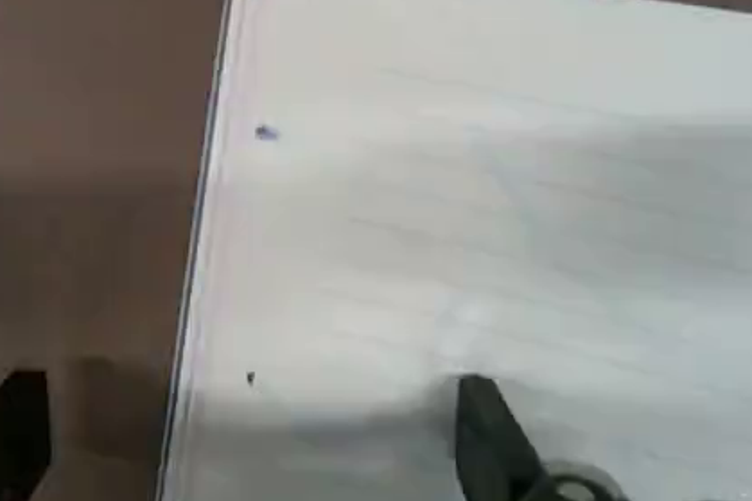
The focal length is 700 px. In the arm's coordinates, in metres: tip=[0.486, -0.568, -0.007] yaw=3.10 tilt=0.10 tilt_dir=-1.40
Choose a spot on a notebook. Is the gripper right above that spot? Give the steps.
Notebook: at (584, 198)
Where the gripper would land: (257, 384)
Gap right in the image ≈ 0.068 m
Gap up in the image ≈ 0.042 m
Image right, in the arm's axes = (cos(yaw), sin(yaw)) = (cos(3.10), sin(3.10)) = (-0.999, 0.042)
Image up, in the arm's axes = (-sin(yaw), cos(yaw)) = (-0.042, -0.999)
Move = gap right · image right + gap up · image up = 0.068 · (-0.999, 0.042) + 0.042 · (-0.042, -0.999) = (-0.070, -0.039) m
Target = tip + move = (0.486, -0.568) + (-0.070, -0.039) = (0.416, -0.607) m
Distance to move = √((-0.070)² + (-0.039)²) = 0.080 m
Lined up (within 0.02 m)? 0.080 ≥ 0.02, so no
